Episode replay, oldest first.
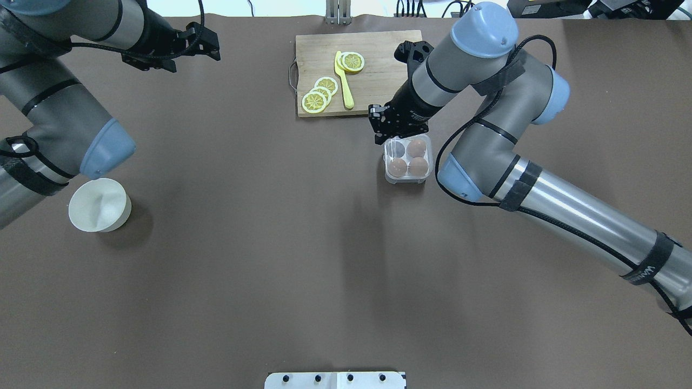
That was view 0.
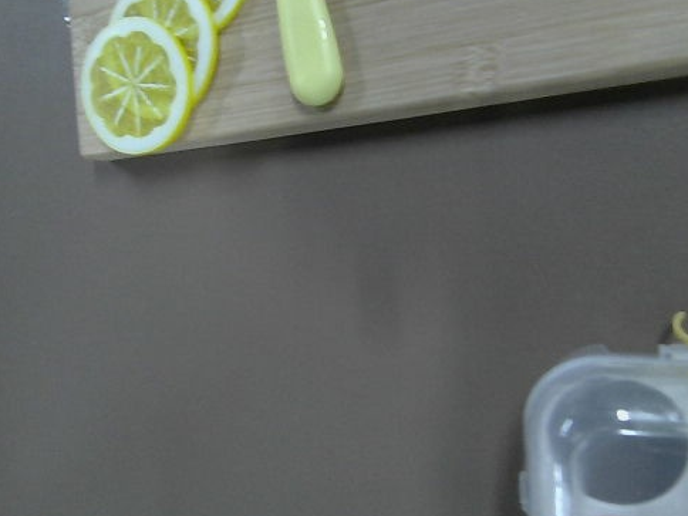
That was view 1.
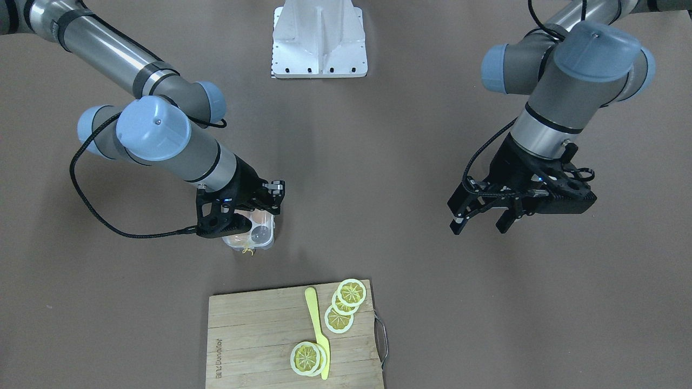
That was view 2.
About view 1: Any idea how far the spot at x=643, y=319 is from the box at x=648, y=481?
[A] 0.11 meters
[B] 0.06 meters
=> [B] 0.06 meters
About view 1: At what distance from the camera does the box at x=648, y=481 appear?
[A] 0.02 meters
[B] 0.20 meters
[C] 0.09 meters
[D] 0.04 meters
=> [B] 0.20 meters
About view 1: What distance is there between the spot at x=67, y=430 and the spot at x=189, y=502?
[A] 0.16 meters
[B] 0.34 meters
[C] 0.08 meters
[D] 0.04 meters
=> [C] 0.08 meters
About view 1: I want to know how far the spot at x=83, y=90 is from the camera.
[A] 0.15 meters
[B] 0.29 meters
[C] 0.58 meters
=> [B] 0.29 meters
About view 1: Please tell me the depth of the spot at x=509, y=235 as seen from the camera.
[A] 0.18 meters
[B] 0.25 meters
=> [B] 0.25 meters
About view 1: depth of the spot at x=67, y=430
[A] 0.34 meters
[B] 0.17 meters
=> [A] 0.34 meters
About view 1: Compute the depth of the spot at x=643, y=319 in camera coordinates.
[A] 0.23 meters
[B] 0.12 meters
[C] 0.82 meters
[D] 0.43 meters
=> [A] 0.23 meters
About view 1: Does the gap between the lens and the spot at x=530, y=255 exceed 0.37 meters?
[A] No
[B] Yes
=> [A] No
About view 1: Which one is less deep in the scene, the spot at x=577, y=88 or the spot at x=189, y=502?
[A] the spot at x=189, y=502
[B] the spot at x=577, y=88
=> [B] the spot at x=577, y=88
